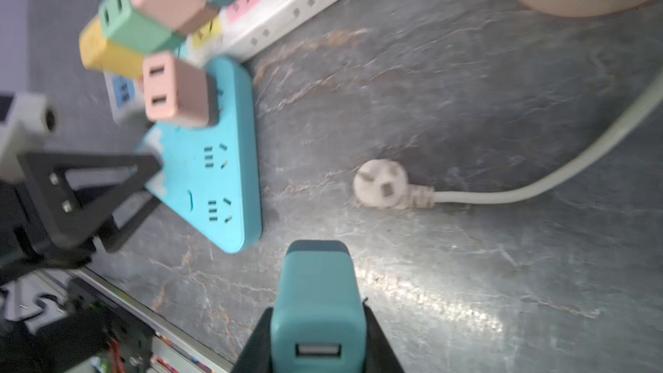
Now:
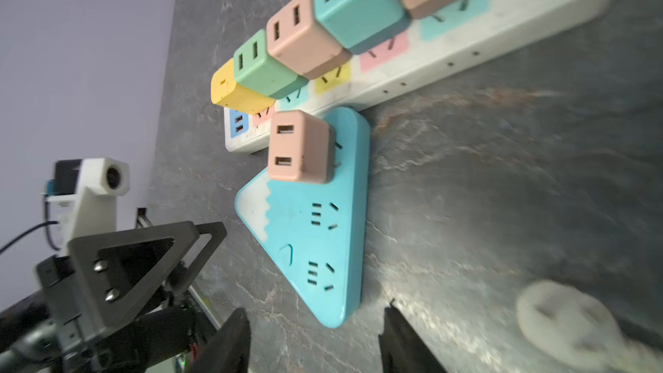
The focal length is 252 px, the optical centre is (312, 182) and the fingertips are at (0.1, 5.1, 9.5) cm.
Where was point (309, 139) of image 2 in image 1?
[181, 79]
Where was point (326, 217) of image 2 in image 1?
[217, 157]
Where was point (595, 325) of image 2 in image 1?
[394, 177]
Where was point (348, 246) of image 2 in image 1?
[240, 178]
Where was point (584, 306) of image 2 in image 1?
[389, 168]
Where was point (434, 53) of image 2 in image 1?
[279, 1]
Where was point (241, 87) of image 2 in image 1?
[114, 44]
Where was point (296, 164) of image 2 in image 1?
[171, 100]
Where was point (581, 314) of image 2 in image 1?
[387, 174]
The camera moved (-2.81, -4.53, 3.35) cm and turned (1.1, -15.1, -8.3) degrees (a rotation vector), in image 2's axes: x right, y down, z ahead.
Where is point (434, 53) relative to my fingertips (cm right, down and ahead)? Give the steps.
Same point in image 1: (279, 1)
Lens distortion: small
Corrected for the turn = (279, 1) rotated by (-1.1, 15.1, 8.3) degrees = (372, 8)
Disparity in x = 372 - 434 = -62 px
Pixels from centre = 372 - 312 = 60 px
Depth = (focal length * move right - pixels from centre * move ahead) / disparity = (252 * (-2.81) - 60 * 3.35) / (-62) = (-708.12 - 201) / (-62) = -909.12 / (-62) = 14.7 cm
Right of the camera ~ 7.2 cm
Down from the camera ~ -7.1 cm
From the fingertips = (right, down, depth) - fingertips = (7.2, -7.1, 14.7) - (0.1, 5.1, 9.5) = (7.1, -12.2, 5.2) cm
Between the fingers? no
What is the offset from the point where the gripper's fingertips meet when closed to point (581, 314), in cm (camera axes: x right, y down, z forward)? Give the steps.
Same point in image 1: (387, 174)
Lens distortion: small
Corrected for the turn = (387, 174) rotated by (-1.1, 15.1, 8.3) degrees = (467, 196)
Disparity in y = 196 - 314 = -118 px
Pixels from centre = 196 - 182 = 14 px
Depth = (focal length * move down - pixels from centre * move ahead) / disparity = (252 * (-4.53) - 14 * 3.35) / (-118) = (-1141.56 - 46.9) / (-118) = -1188.46 / (-118) = 10.1 cm
Right of the camera ~ 10.8 cm
Down from the camera ~ 5.0 cm
From the fingertips = (right, down, depth) - fingertips = (10.8, 5.0, 10.1) - (0.1, 5.1, 9.5) = (10.7, -0.1, 0.6) cm
Between the fingers? no
